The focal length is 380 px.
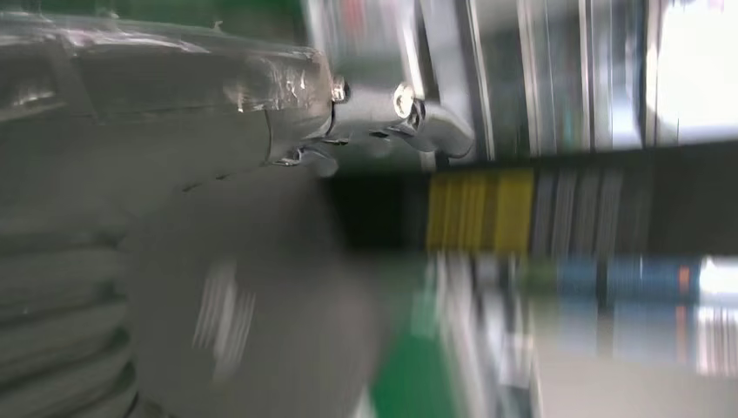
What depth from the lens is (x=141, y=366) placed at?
0.24 metres

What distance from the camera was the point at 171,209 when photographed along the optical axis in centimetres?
25.8
